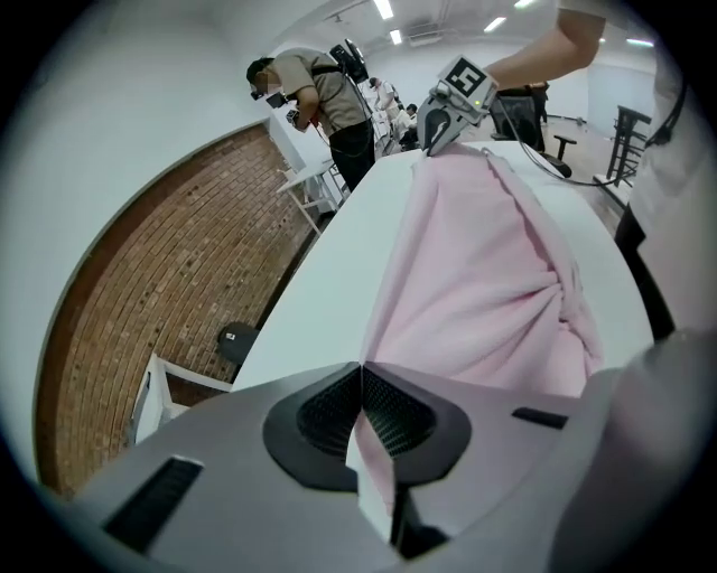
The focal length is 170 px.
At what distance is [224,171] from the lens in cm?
102.7

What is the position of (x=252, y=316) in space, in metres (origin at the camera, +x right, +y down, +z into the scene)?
(-0.913, 0.301, 1.314)

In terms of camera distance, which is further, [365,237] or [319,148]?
[319,148]

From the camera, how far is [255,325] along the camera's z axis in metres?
1.34

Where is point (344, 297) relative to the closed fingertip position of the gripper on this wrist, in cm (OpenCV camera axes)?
(-2.8, -3.0, 15.0)

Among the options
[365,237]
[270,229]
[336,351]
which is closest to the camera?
[336,351]

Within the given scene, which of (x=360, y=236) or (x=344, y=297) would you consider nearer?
(x=344, y=297)

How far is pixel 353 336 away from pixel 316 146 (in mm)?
2319

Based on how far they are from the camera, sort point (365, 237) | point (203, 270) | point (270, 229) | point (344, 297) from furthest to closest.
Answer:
point (270, 229), point (203, 270), point (365, 237), point (344, 297)

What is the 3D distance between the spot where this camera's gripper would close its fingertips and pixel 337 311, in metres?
0.14

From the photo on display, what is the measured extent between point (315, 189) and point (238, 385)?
195.9 cm

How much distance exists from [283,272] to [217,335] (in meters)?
0.85

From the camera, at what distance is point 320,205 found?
2.01 m

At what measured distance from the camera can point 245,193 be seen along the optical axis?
1234 mm

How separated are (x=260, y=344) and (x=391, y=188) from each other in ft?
1.60

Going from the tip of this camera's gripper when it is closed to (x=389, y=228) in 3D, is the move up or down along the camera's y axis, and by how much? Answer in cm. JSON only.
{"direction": "up", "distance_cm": 15.9}

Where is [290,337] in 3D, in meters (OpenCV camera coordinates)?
(-0.106, 0.089, 0.251)

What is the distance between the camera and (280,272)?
160.2 centimetres

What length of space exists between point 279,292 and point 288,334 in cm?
149.2

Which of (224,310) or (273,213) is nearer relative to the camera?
(224,310)

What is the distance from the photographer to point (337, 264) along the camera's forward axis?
0.31 meters

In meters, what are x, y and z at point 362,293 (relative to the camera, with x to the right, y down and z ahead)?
(0.008, 0.018, 0.250)

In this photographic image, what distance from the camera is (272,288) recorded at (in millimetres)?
1521

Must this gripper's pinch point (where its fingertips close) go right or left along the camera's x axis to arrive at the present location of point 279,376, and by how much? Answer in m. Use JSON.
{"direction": "left", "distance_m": 0.121}

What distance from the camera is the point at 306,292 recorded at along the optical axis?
30.1 centimetres

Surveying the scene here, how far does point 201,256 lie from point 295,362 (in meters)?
1.30

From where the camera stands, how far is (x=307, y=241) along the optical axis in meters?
1.94
